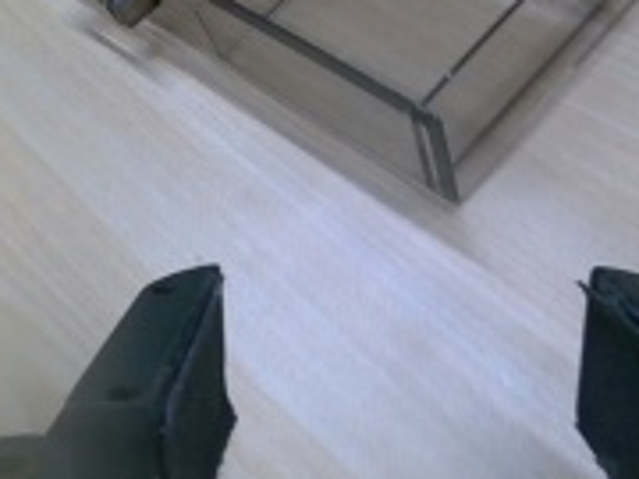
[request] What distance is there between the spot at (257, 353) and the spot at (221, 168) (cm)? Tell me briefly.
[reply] The distance from the spot at (257, 353) to the spot at (221, 168) is 5.0 centimeters.
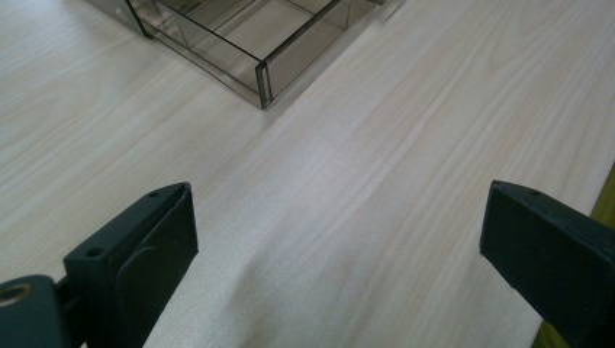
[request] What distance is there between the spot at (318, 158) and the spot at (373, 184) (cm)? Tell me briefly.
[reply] The distance from the spot at (318, 158) to the spot at (373, 184) is 3.0 centimeters.
